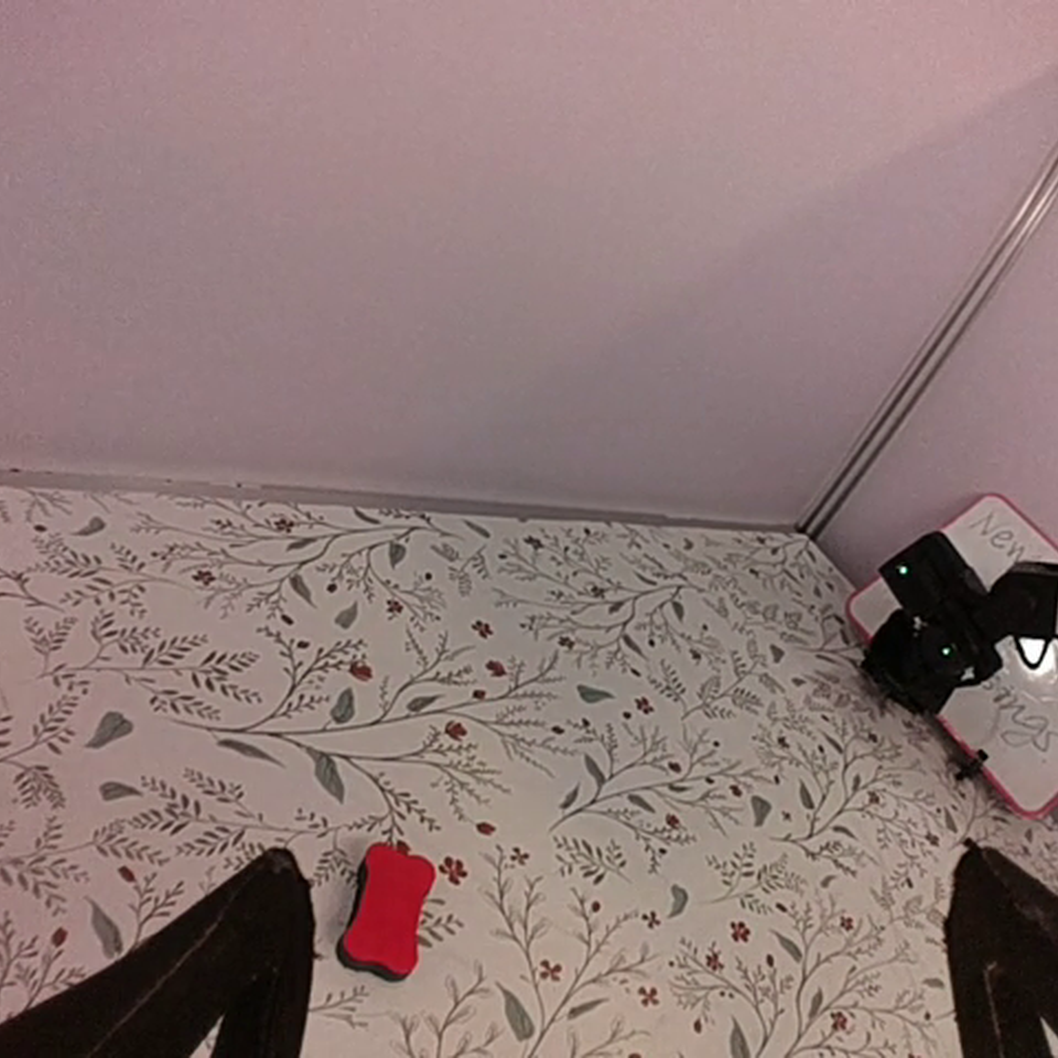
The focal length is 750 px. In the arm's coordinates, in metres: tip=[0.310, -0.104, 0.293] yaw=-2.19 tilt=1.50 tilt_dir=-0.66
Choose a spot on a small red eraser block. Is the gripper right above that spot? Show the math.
Small red eraser block: at (378, 942)
Spot straight below the gripper: below the image
Offset right in the image ≈ 0.009 m
Offset up in the image ≈ 0.112 m
Image right, in the arm's axes = (cos(yaw), sin(yaw)) = (cos(-2.19), sin(-2.19)) = (-0.580, -0.814)
Image up, in the arm's axes = (-sin(yaw), cos(yaw)) = (0.814, -0.580)
Move = offset right × image right + offset up × image up = 0.009 × (-0.580, -0.814) + 0.112 × (0.814, -0.580) = (0.086, -0.072) m
Target = tip + move = (0.310, -0.104) + (0.086, -0.072) = (0.396, -0.176) m
Length of the move = √(0.086² + (-0.072)²) = 0.112 m
Lined up (within 0.02 m)? 0.112 ≥ 0.02, so no
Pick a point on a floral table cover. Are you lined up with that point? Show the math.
Floral table cover: at (691, 843)
Spot straight below the gripper: below the image
Offset right in the image ≈ 0.205 m
Offset up in the image ≈ 0.258 m
Image right, in the arm's axes = (cos(yaw), sin(yaw)) = (cos(-2.19), sin(-2.19)) = (-0.580, -0.814)
Image up, in the arm's axes = (-sin(yaw), cos(yaw)) = (0.814, -0.580)
Move = offset right × image right + offset up × image up = 0.205 × (-0.580, -0.814) + 0.258 × (0.814, -0.580) = (0.091, -0.317) m
Target = tip + move = (0.310, -0.104) + (0.091, -0.317) = (0.401, -0.421) m
Length of the move = √(0.091² + (-0.317)²) = 0.330 m
Lined up (within 0.02 m)? 0.330 ≥ 0.02, so no
